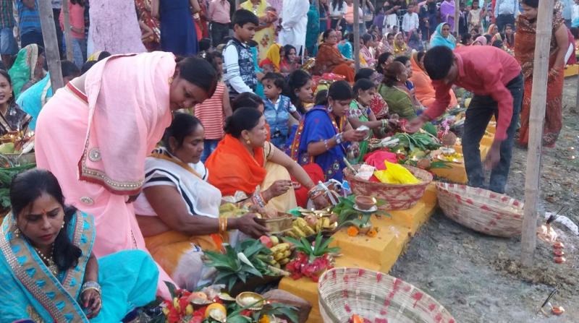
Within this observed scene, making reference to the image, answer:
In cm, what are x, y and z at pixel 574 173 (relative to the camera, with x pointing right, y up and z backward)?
(345, -15, -631)

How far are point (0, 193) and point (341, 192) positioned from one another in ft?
8.31

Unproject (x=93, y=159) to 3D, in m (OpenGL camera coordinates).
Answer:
(-1.01, 0.01, -2.68)

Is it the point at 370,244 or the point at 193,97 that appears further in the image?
the point at 370,244

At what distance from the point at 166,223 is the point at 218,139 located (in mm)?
2346

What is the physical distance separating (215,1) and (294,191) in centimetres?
518

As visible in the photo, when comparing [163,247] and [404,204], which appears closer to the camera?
[163,247]

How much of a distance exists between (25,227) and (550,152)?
6703 millimetres

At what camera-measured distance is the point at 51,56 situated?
3.90m

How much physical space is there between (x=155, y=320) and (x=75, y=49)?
569 centimetres

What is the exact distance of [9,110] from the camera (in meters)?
4.84

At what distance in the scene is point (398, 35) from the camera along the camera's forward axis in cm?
1322

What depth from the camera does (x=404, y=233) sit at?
3.94 metres

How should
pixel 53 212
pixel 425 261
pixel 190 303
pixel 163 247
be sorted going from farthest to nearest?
pixel 425 261 → pixel 163 247 → pixel 190 303 → pixel 53 212

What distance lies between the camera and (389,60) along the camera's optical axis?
8.03 metres

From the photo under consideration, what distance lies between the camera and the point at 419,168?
16.4ft

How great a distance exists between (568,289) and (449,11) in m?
14.7

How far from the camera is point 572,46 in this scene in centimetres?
1111

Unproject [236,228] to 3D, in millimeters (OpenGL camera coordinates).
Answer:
(-333, -422, -3266)

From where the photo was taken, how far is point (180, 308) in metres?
2.61

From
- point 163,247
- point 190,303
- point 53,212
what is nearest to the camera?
point 53,212

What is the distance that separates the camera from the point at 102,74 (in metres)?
2.74

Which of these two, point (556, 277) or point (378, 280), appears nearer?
point (378, 280)
